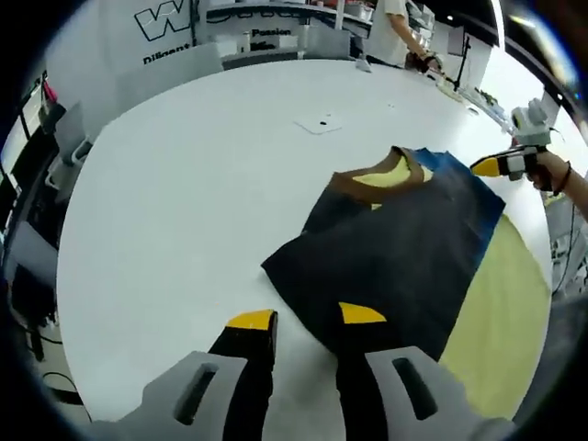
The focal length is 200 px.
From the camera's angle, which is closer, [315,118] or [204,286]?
[204,286]

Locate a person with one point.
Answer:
(395, 33)

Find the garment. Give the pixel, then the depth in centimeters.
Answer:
(395, 247), 14.5 centimeters

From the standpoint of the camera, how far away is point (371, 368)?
0.05m

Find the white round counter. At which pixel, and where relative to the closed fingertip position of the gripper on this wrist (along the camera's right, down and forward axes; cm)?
(184, 202), offset (-11.4, -6.9, 5.0)

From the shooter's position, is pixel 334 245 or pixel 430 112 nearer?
pixel 334 245

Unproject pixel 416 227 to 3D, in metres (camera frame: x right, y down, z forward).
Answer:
(0.110, 0.007, 0.157)

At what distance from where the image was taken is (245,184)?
190mm

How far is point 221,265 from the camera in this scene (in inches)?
5.52

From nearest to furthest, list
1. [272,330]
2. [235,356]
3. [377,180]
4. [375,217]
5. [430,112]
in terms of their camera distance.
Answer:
[235,356] → [272,330] → [375,217] → [377,180] → [430,112]

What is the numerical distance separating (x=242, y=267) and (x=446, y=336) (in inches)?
6.91

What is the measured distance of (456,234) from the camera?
15.5cm

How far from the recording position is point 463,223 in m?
0.16

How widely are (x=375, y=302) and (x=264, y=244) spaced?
9.5cm

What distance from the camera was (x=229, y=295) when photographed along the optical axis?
128 millimetres

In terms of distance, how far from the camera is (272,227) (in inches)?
6.38

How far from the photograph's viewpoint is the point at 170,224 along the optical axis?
0.16 m

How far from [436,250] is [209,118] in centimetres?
37.5

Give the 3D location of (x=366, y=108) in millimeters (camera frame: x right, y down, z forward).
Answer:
(134, -221, 324)

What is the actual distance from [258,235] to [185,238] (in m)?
0.07

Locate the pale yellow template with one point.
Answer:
(501,312)
